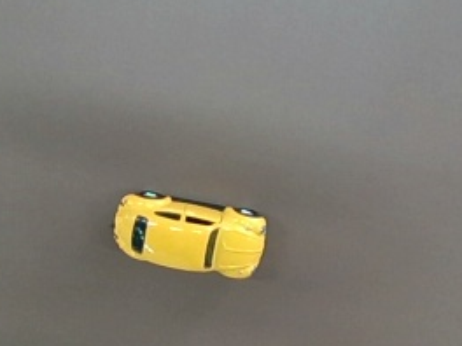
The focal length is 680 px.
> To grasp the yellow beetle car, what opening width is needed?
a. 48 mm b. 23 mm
a. 48 mm
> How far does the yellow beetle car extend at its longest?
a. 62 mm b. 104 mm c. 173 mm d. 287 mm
b. 104 mm
